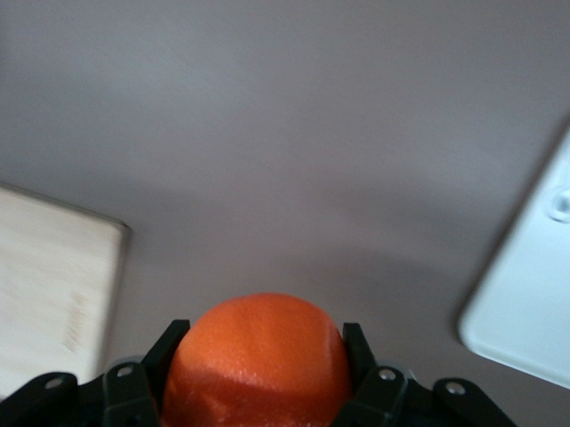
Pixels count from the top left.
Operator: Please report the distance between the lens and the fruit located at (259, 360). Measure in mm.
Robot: 131 mm.
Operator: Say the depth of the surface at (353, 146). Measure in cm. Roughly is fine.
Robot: 32 cm.
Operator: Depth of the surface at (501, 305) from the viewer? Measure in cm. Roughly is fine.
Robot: 35 cm.
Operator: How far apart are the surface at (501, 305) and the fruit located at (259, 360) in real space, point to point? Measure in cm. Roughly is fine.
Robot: 32 cm.
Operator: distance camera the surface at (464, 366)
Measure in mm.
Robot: 368 mm.
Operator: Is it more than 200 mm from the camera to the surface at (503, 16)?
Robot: Yes.
